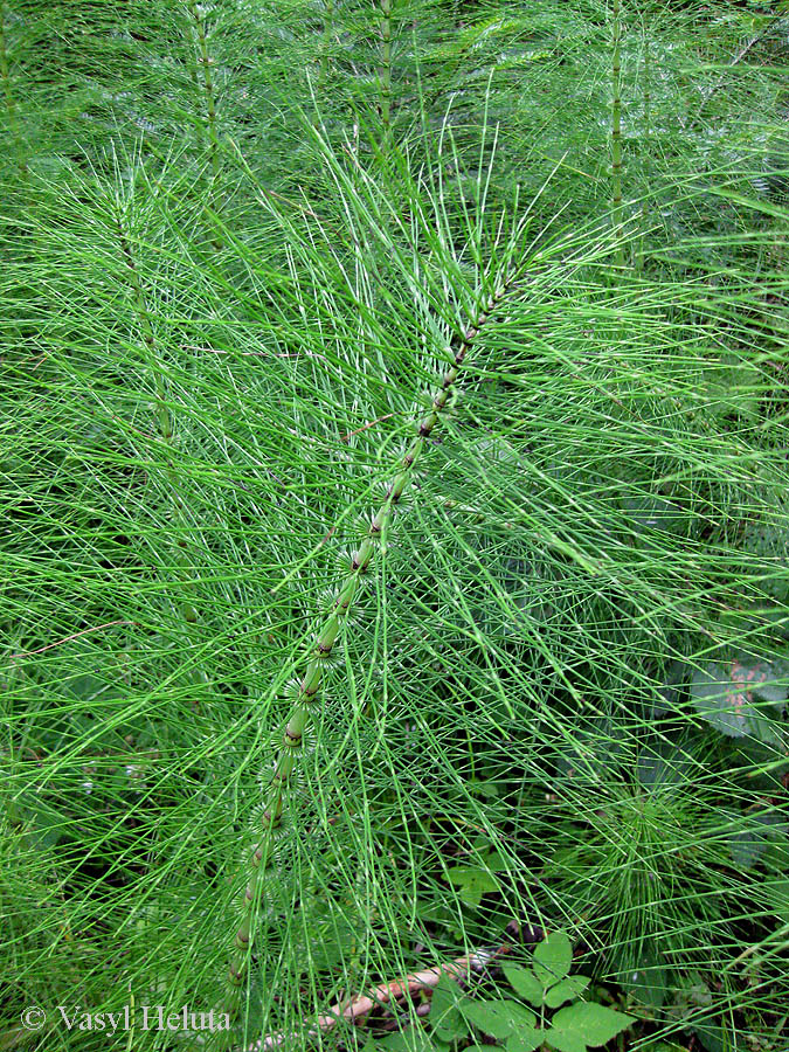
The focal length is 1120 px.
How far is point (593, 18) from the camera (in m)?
1.100
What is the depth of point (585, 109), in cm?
110.9
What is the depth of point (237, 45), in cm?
112.0
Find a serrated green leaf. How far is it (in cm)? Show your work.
Position in the image: (590, 1022)
Endpoints: (552, 1019), (634, 1022)
Apparent span = √((634 − 552)² + (1022 − 1019)²) = 82 px
Physical span ≈ 6.0 cm
Distance from the camera = focal length × physical span ÷ apparent span = 1120 × 6.0 ÷ 82 = 82.0 cm
